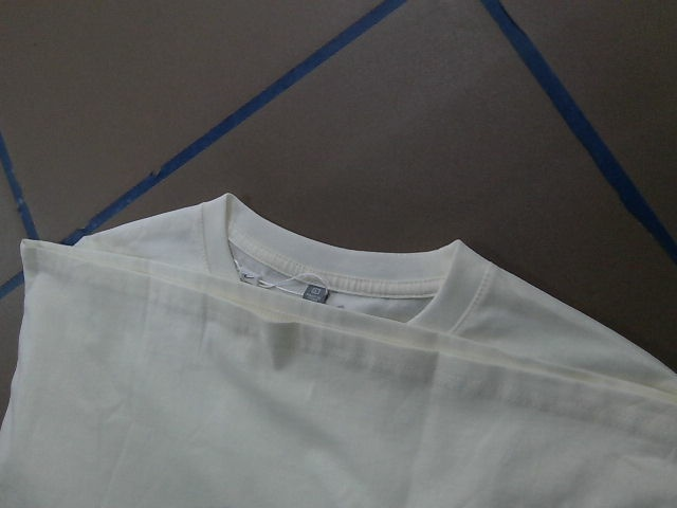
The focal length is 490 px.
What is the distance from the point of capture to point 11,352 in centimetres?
40.4

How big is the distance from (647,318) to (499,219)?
93mm

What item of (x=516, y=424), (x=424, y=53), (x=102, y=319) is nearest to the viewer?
(x=516, y=424)

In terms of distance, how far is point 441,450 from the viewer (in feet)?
0.918

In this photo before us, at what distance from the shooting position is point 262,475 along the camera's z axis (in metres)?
0.315

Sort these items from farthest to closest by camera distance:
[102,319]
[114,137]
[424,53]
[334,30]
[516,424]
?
[114,137] > [102,319] > [334,30] > [424,53] > [516,424]

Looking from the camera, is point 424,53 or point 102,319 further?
point 102,319

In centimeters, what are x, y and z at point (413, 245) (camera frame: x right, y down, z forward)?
(4.6, -0.5, 30.4)

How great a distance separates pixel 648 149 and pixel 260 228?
239mm

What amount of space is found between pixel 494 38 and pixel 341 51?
0.100 metres

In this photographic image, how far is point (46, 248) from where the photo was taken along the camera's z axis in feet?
1.293

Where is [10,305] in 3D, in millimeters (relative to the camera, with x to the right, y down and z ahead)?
(-280, 45, 414)

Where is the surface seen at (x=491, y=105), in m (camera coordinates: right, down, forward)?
(0.092, -0.089, 0.297)

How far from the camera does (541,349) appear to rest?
0.270 meters

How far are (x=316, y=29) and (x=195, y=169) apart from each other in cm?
13.4

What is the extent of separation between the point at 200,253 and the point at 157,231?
4.3 cm

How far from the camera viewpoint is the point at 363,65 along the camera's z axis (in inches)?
12.93

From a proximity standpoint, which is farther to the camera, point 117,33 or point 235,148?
point 117,33

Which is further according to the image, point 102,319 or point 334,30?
point 102,319

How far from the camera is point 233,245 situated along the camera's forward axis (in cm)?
34.4

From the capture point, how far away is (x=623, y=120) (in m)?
0.272

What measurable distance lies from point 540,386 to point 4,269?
1.418 ft

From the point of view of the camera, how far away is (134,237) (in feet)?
1.219
